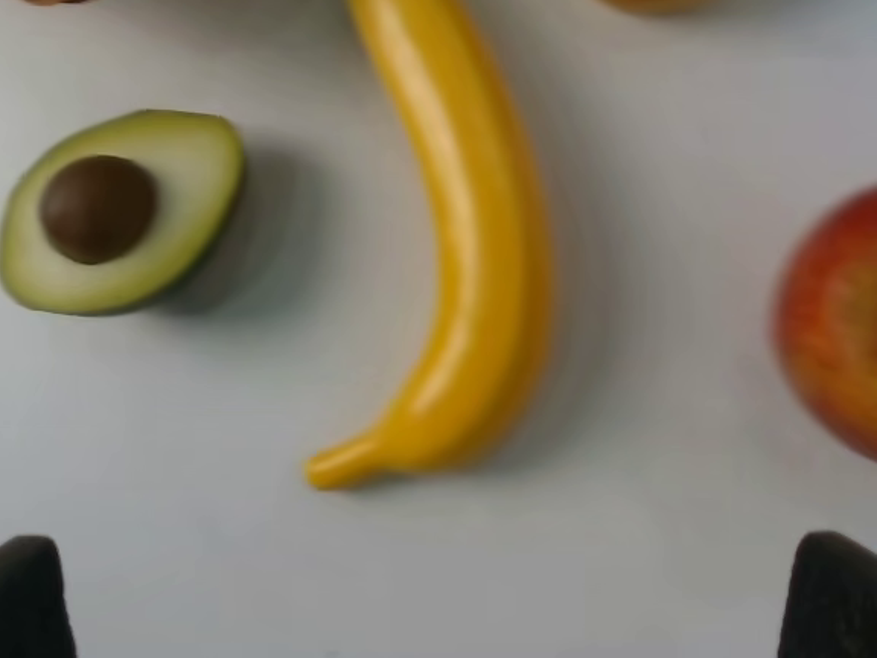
Input: how far sideways is the avocado near (125, 212) from the tool tip
(A) left 88 millimetres
(B) right 88 millimetres
Output: A
Input: How far should the end effector advance along its axis to be level with the avocado near (125, 212)?
(A) 870 millimetres
(B) 190 millimetres
(C) 89 millimetres
(D) 406 millimetres
Output: B
